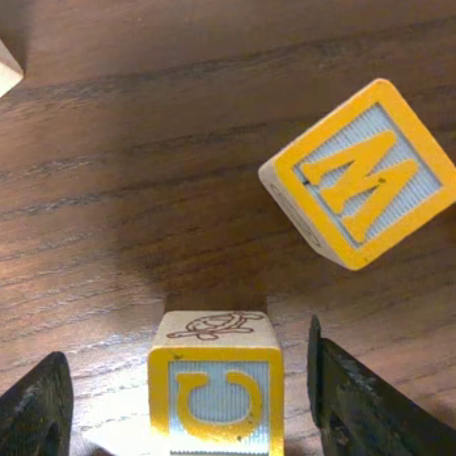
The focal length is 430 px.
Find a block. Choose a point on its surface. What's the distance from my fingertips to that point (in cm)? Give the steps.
Where the fingertips would meet: pixel (178, 386), depth ≈ 9.5 cm
Block: pixel (362, 178), depth ≈ 8.8 cm
Forward = object depth - fingertip depth = 8.8 - 9.5 = -0.7 cm
Right of the fingertips ≈ 3.8 cm
Down from the fingertips ≈ -4.5 cm
Total distance = √(forward² + right² + down²) = √((-0.7)² + 3.8² + (-4.5)²) = 5.9 cm
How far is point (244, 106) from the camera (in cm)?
11.9
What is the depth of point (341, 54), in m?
0.12
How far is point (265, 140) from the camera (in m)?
0.12
